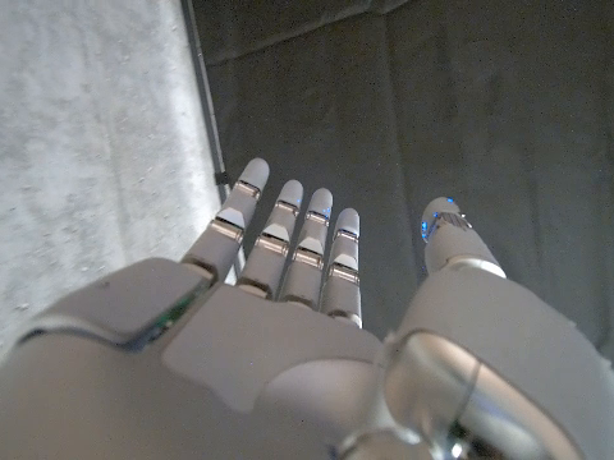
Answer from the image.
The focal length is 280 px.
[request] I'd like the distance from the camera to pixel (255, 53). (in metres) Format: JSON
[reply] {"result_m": 0.584}
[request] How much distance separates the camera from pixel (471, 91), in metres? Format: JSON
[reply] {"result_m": 0.462}
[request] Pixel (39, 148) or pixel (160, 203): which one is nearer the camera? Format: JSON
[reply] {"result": "pixel (39, 148)"}
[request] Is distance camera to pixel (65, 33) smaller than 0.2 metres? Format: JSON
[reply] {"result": false}
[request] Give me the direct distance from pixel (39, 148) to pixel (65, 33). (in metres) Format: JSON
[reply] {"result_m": 0.169}
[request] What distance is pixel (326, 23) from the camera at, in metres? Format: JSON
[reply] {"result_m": 0.527}
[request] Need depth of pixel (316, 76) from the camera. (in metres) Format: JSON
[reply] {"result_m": 0.547}
